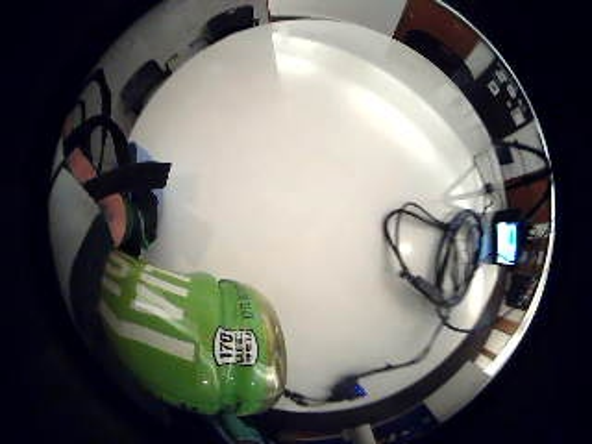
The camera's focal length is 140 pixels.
Prompt: Distance, the surface at x=383, y=248 to the surface at x=315, y=185? In cm, please. Just the number.
Response: 11

Prompt: Distance, the surface at x=234, y=259 to the surface at x=369, y=278? In cm, please. Just the number.
Response: 16

Prompt: Distance, the surface at x=197, y=261 to the surface at x=256, y=145? In cm, please. Just the number.
Response: 16

Prompt: How far away does the surface at x=256, y=145 sit from the point where this was shot? In cm, please. Just the number.
Response: 16

